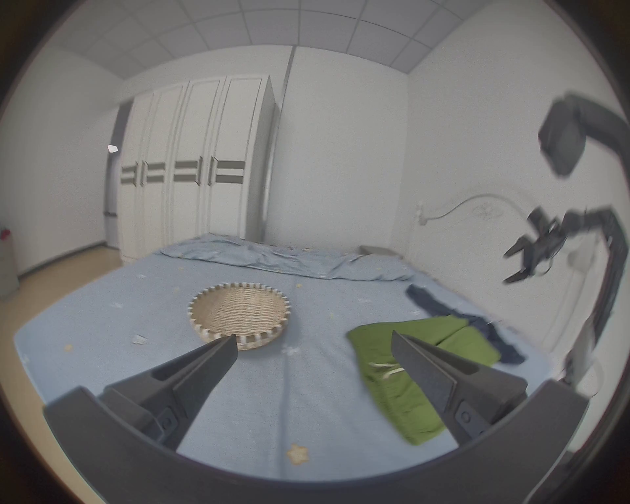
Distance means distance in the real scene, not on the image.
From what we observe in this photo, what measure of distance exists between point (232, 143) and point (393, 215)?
188.2cm

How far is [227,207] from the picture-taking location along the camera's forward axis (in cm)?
128.9

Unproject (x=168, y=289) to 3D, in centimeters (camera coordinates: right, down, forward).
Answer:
(-56.3, 14.4, 52.3)

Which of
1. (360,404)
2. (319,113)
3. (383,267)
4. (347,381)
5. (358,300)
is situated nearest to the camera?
(360,404)

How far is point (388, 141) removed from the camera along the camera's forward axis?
1.718 meters

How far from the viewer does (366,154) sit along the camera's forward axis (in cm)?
175.1

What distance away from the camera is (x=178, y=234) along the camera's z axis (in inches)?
50.92

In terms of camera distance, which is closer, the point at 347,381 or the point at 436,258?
the point at 347,381

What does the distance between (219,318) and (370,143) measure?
2.150 m

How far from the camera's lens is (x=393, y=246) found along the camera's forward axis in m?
1.949

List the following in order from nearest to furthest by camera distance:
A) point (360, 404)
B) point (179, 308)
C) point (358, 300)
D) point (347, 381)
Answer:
point (360, 404) → point (347, 381) → point (179, 308) → point (358, 300)

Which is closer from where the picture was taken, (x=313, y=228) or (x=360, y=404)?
(x=360, y=404)

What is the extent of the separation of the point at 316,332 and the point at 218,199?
1.311m

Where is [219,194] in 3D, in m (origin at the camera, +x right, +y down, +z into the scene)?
(-0.787, -0.476, 1.252)

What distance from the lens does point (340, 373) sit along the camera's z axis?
0.344m

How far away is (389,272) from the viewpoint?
1002 millimetres

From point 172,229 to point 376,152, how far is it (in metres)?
2.301

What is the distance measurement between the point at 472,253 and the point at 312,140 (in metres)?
1.806

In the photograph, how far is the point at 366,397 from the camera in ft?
0.934

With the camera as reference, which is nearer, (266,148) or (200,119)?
(200,119)

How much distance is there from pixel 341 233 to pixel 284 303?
1572mm

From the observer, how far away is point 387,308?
66.6 centimetres

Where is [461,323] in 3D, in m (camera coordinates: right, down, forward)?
(0.561, 0.272, 0.496)
